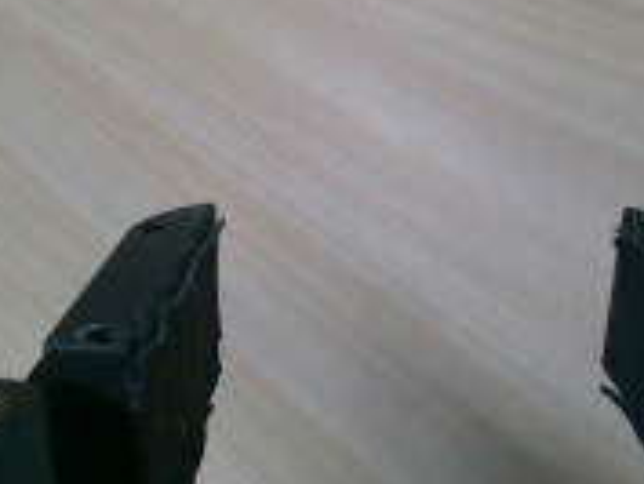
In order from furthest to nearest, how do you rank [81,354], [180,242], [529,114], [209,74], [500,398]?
[209,74] → [529,114] → [500,398] → [180,242] → [81,354]

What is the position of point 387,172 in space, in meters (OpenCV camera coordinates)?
(0.014, -0.015, 0.172)

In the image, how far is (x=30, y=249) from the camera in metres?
0.191

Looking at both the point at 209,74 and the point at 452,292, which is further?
the point at 209,74

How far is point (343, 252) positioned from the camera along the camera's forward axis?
0.546ft

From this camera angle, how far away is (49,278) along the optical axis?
0.185m

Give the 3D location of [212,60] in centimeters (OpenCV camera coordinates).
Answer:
(-2.8, -4.7, 20.4)

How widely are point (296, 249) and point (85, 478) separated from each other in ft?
0.331

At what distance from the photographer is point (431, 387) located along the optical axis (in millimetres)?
148

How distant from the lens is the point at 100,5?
0.227 meters

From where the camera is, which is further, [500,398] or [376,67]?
[376,67]

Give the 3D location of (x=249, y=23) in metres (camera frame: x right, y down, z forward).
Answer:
(-0.019, -0.058, 0.206)

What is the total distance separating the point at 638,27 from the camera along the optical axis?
172mm

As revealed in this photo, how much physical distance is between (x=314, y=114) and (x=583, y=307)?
0.077 meters

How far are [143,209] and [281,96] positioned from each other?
4.3 centimetres

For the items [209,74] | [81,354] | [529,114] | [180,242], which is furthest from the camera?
[209,74]

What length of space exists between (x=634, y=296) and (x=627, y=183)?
7.0 cm

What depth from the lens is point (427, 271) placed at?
0.159 metres

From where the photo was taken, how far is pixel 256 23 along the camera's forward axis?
0.206 m

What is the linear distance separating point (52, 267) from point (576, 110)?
4.87 inches

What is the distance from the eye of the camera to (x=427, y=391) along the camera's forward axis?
5.82 inches

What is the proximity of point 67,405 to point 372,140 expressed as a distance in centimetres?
11.8

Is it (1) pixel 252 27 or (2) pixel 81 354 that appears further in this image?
(1) pixel 252 27
